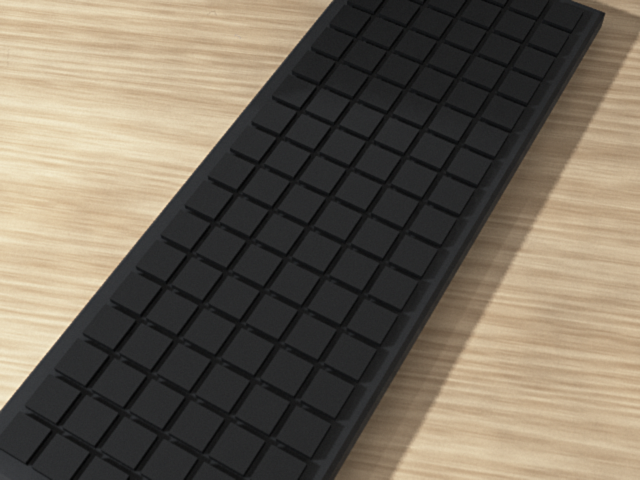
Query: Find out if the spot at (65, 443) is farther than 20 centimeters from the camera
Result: yes
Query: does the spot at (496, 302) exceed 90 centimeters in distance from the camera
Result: no
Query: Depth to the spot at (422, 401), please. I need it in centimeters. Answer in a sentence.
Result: The spot at (422, 401) has a depth from the camera of 42.4 centimeters.
